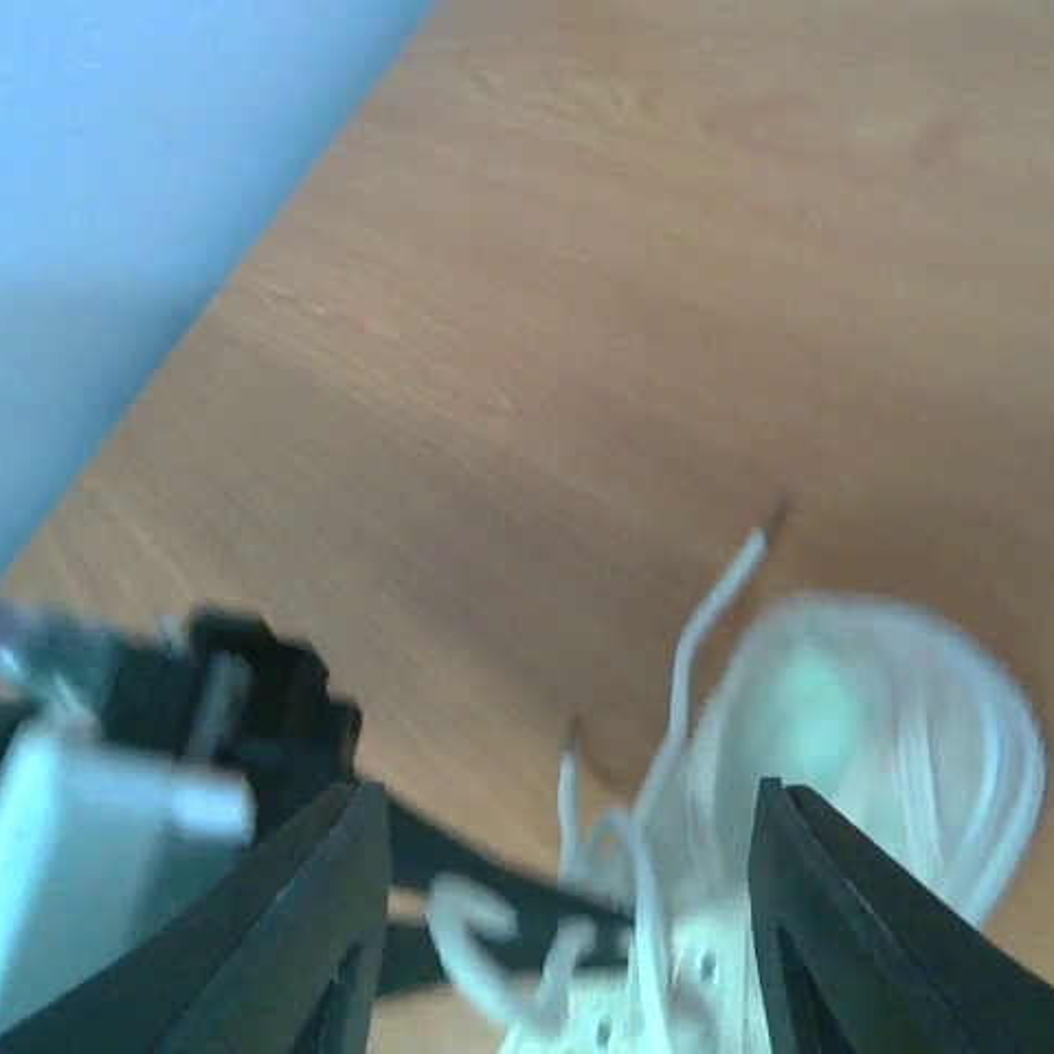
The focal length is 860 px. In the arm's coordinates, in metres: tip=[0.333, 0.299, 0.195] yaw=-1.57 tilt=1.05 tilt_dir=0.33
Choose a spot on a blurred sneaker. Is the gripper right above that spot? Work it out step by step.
Blurred sneaker: pixel (888, 725)
Where the gripper would land: (906, 940)
Gap right in the image ≈ 0.017 m (measured parallel to the ground, though from here the point appears left of the landing spot)
Gap up in the image ≈ 0.039 m
Image right, in the arm's axes = (cos(yaw), sin(yaw)) = (cos(-1.57), sin(-1.57)) = (0.001, -1.000)
Image up, in the arm's axes = (-sin(yaw), cos(yaw)) = (1.000, 0.001)
Move = gap right × image right + gap up × image up = 0.017 × (0.001, -1.000) + 0.039 × (1.000, 0.001) = (0.039, -0.017) m
New position = tip + move = (0.333, 0.299) + (0.039, -0.017) = (0.372, 0.282) m
Distance to move = √(0.039² + (-0.017)²) = 0.043 m
Lined up (within 0.02 m)? 0.043 ≥ 0.02, so no
